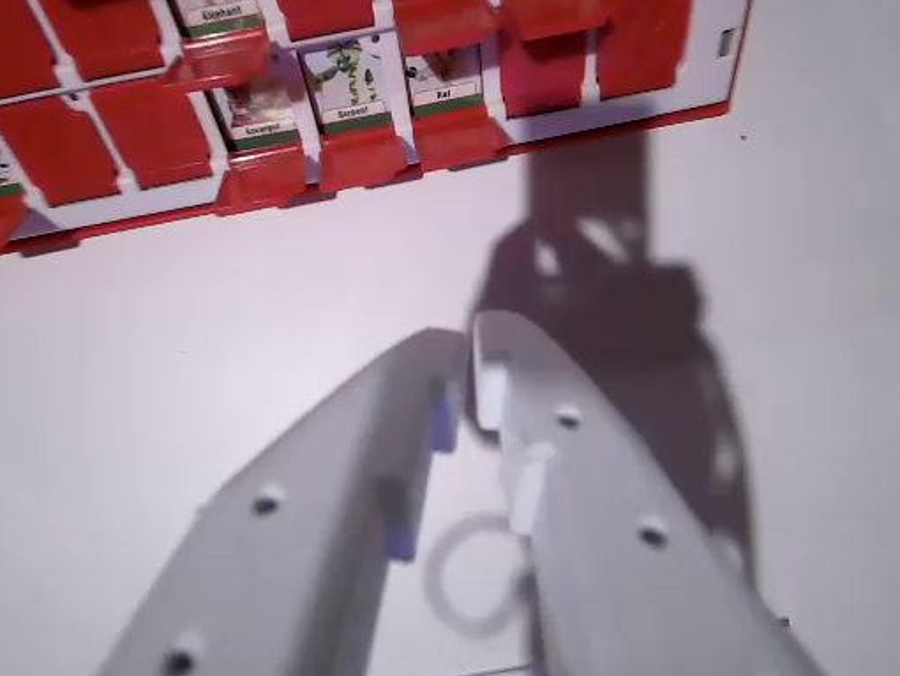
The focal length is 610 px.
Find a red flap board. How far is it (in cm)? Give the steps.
Pixel: (55, 142)
Edges: (30, 100), (89, 199)
Span in pixels = √((89 - 30)² + (199 - 100)²) = 115 px
Actual span ≈ 3.5 cm
Distance = focal length × actual span / span in pixels = 610 × 3.5 / 115 = 18.6 cm
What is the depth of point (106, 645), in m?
0.212
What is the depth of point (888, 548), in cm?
20.5
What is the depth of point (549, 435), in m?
0.073
